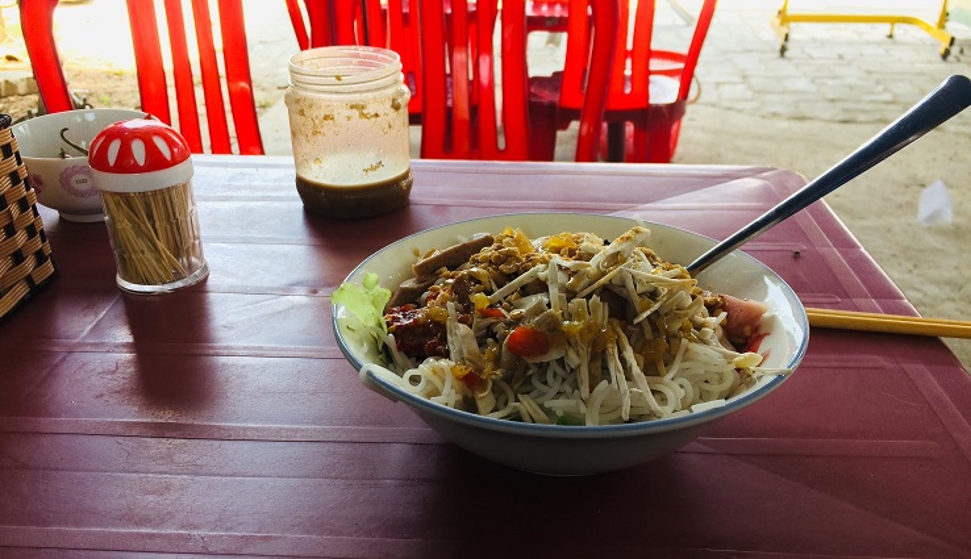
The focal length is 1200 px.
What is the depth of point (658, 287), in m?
0.53
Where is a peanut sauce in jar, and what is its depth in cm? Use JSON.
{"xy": [349, 130], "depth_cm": 75.9}
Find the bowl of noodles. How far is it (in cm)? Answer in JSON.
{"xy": [569, 336], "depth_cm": 51.7}
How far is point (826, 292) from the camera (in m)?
0.66
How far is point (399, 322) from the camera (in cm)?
55.2
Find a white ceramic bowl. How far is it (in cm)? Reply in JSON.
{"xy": [586, 438], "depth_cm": 46.8}
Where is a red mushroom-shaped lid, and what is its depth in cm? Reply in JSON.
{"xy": [140, 155], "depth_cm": 63.7}
